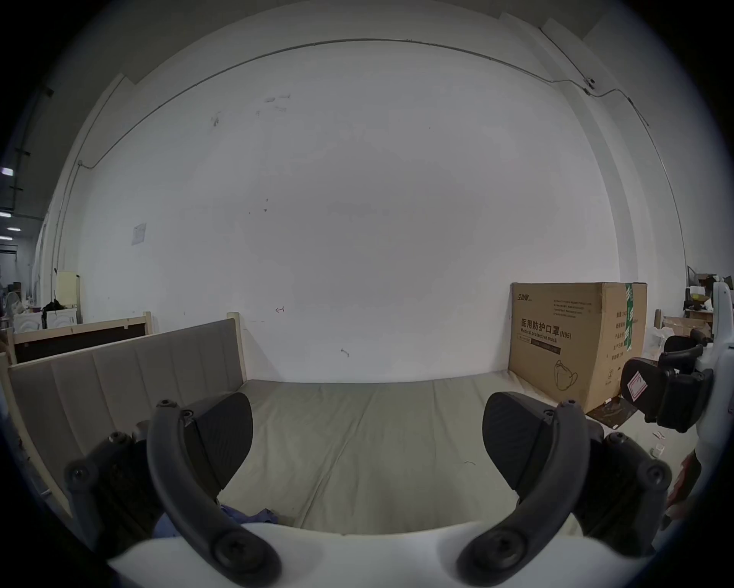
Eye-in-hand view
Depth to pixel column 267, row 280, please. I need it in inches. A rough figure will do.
42 inches
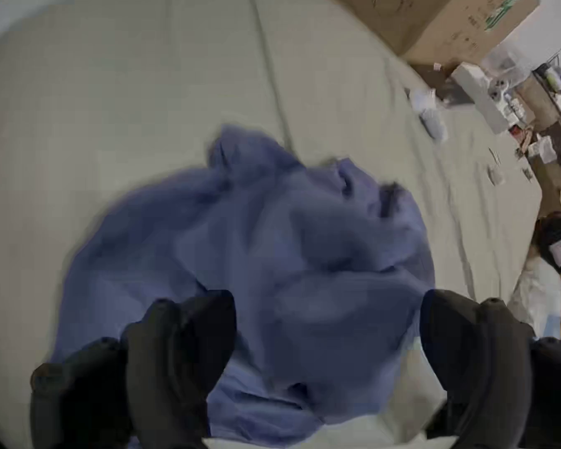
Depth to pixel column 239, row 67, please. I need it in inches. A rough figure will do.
12 inches
